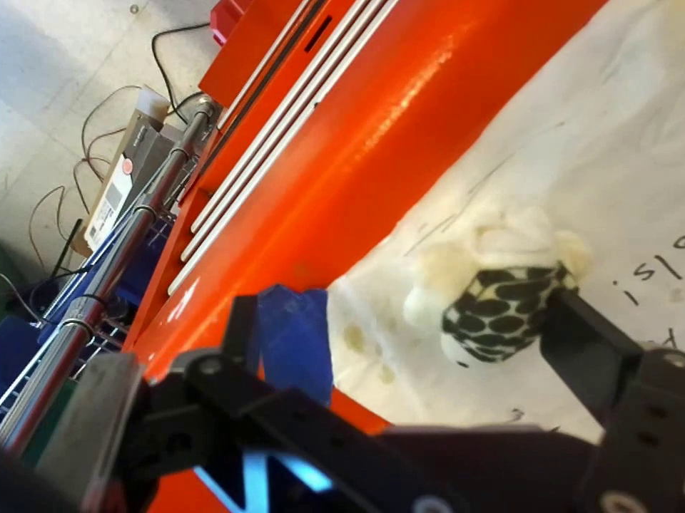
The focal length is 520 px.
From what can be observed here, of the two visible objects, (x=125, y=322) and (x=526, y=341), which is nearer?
(x=526, y=341)

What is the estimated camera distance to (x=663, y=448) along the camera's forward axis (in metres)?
0.086

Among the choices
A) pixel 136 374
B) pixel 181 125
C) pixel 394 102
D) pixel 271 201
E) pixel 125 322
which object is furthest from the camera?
pixel 181 125

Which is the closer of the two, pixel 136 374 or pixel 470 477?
pixel 470 477

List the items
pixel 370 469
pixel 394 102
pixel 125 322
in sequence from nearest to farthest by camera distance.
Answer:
1. pixel 370 469
2. pixel 394 102
3. pixel 125 322

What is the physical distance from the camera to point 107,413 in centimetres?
9.5

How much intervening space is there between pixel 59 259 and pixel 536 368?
1.373m

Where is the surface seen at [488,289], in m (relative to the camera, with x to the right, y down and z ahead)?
(0.047, 0.011, 0.173)

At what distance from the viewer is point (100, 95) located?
44.97 inches

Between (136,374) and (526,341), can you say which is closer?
(136,374)

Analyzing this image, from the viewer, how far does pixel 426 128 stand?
0.168m

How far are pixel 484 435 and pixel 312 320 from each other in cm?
11.0

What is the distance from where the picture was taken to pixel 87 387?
10.3cm

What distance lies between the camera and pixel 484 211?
0.177 metres

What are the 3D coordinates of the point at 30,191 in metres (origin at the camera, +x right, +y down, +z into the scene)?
(-0.763, -0.160, 1.239)

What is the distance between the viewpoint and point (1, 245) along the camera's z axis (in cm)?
130.4

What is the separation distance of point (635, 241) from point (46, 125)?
1.287m

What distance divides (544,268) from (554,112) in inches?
1.91

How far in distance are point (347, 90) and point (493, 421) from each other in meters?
0.153

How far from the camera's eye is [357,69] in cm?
21.7

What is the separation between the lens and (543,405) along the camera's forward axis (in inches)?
8.78

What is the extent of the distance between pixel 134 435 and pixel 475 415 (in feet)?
0.551

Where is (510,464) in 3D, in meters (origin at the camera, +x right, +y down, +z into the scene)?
(0.028, 0.035, 0.090)
